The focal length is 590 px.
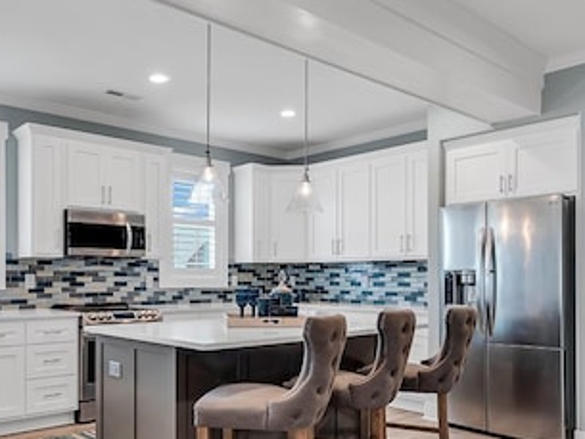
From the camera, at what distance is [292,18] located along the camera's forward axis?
2.61 m

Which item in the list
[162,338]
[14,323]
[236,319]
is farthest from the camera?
[14,323]

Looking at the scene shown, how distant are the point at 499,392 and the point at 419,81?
7.38 feet

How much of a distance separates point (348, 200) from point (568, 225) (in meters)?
2.35

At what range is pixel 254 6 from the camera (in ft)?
8.18

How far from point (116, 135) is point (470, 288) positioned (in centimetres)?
337

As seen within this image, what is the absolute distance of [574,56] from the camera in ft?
13.7

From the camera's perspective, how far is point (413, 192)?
18.4ft

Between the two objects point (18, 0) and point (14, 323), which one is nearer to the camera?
point (18, 0)

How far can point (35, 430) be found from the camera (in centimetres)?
415

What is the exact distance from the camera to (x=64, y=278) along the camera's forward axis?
4.93m

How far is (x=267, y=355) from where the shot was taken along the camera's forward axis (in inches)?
121

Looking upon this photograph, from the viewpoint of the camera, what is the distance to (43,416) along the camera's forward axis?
421 centimetres

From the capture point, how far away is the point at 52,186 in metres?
4.60

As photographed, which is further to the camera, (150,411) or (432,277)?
(432,277)

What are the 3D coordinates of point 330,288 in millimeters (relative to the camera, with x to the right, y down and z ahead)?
(403, 795, 6636)

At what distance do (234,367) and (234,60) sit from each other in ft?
7.27

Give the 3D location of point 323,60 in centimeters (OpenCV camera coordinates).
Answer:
(14, -80, 312)

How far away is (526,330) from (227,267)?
310 cm

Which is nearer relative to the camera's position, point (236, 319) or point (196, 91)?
point (236, 319)

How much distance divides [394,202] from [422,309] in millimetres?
1042

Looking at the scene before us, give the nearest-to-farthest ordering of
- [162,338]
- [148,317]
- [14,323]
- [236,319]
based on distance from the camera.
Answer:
[162,338]
[236,319]
[14,323]
[148,317]

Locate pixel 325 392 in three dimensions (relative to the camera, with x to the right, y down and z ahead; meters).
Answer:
(0.12, 0.70, 2.34)
